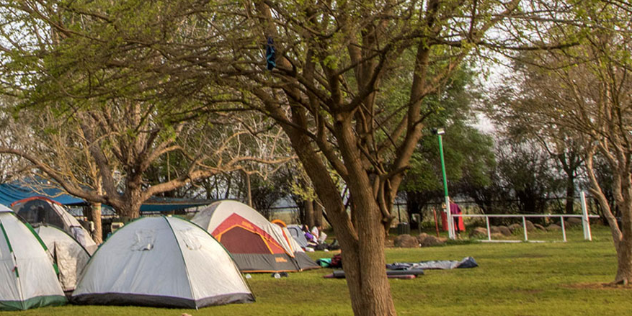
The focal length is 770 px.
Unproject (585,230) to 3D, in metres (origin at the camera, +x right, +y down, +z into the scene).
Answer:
(8.02, 2.17, 23.40)

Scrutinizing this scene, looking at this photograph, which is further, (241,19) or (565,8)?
(241,19)

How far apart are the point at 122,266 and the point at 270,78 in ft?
18.6

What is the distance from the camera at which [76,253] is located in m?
12.9

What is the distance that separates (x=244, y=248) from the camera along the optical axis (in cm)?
1649

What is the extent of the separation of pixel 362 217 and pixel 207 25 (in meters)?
3.58

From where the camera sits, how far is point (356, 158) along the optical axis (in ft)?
24.8

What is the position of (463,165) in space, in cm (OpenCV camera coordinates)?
(641, 34, 3396)

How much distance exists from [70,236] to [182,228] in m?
2.57

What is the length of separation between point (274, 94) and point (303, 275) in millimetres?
8467

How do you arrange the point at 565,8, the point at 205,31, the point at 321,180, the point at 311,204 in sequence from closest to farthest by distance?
1. the point at 565,8
2. the point at 321,180
3. the point at 205,31
4. the point at 311,204

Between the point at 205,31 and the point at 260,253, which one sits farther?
the point at 260,253

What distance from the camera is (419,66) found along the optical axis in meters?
7.48

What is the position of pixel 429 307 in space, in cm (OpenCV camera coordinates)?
(150, 197, 1025)

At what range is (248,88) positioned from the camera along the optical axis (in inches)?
276

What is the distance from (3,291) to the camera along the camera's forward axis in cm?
1115

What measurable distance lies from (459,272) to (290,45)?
9006 mm

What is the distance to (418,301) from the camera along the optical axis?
10.9 m

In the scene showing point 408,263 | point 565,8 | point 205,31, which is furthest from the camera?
point 408,263

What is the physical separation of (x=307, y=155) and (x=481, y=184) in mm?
27697

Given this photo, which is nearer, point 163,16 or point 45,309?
point 163,16

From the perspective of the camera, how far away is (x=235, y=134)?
17.1 metres

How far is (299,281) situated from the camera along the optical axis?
14.5 meters
